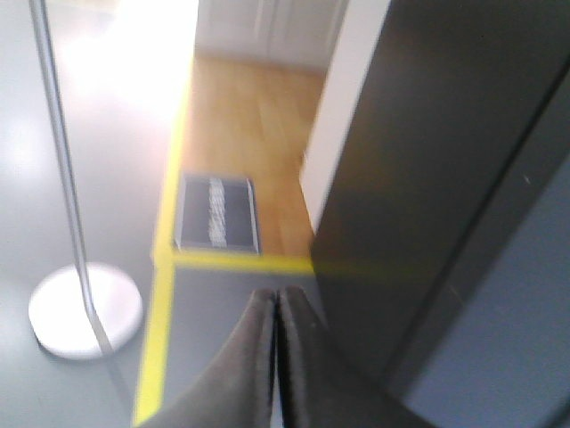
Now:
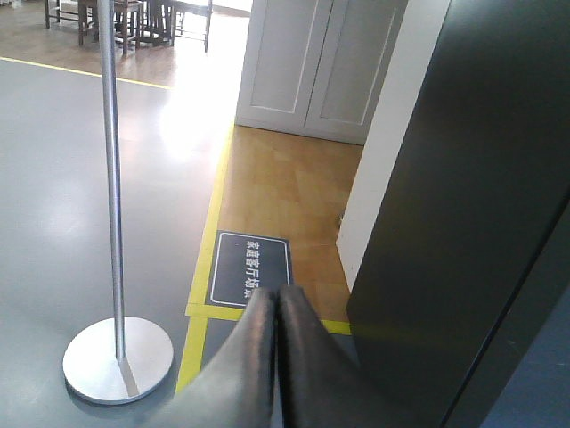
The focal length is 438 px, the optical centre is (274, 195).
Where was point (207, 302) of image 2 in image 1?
[172, 247]
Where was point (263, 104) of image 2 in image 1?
[222, 28]
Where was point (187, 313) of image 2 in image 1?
[153, 259]
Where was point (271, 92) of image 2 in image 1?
[230, 13]
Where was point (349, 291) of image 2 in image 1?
[312, 230]
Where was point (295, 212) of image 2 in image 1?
[259, 147]
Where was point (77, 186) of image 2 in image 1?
[26, 127]
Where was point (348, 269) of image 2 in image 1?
[312, 208]
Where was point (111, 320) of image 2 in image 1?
[74, 270]
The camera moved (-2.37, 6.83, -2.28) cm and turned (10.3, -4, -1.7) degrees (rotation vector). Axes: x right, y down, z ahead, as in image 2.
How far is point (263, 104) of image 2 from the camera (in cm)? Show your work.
In image 1: (222, 28)
Lens distortion: small
Without the rotation = (222, 28) rotated by (-10.3, 4, 1.7) degrees = (258, 113)
Parallax in y = 113 − 104 = 9 px, too small to triangulate
Estimated depth ≈ 302.7 cm
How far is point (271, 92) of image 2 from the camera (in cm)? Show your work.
In image 1: (230, 13)
Lens distortion: small
Without the rotation = (230, 13) rotated by (-10.3, 4, 1.7) degrees = (266, 100)
Parallax in y = 100 − 92 = 8 px, too small to triangulate
Estimated depth ≈ 299.0 cm
